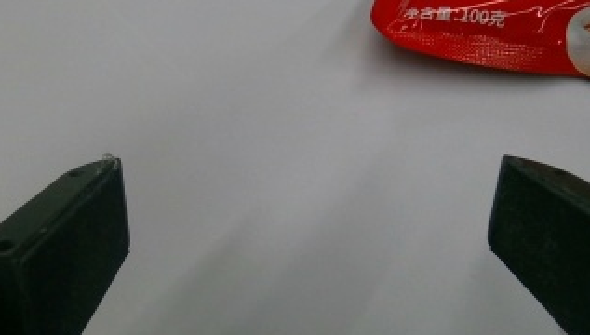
Input: Find the depth of the red packet located at column 540, row 2. (Unit: cm)
Output: 15.5 cm.
Input: Depth estimate for the spot at column 278, row 0, please. (Unit: cm)
Output: 19.6 cm.
Input: Which would the camera see as farther away: the spot at column 53, row 263 or the spot at column 304, row 246?
Output: The spot at column 304, row 246.
Input: Using depth, how far is the spot at column 546, row 205 from the red packet located at column 540, row 2? (Unit: cm)
Output: 11.0 cm.
Input: The spot at column 43, row 296 to the spot at column 304, row 246, how far? (Unit: cm)
Output: 8.6 cm.
